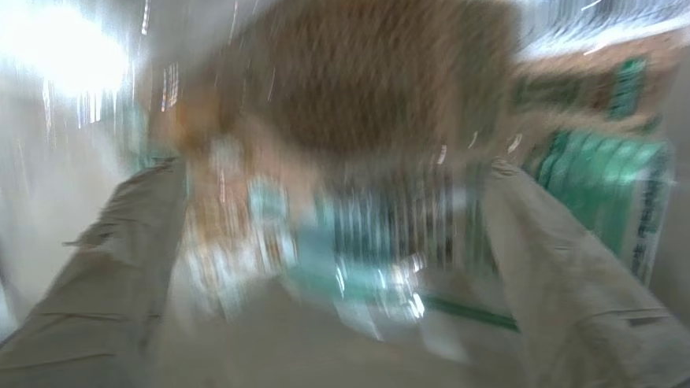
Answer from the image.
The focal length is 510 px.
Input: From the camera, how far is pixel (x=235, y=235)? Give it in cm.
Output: It's 24.5cm away.
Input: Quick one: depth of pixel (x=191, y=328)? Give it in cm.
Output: Roughly 34.7cm from the viewpoint.
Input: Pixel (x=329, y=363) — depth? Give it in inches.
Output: About 11.1in from the camera.
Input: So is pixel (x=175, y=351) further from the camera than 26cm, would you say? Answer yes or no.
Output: yes
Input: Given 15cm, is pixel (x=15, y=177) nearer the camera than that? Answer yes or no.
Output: no
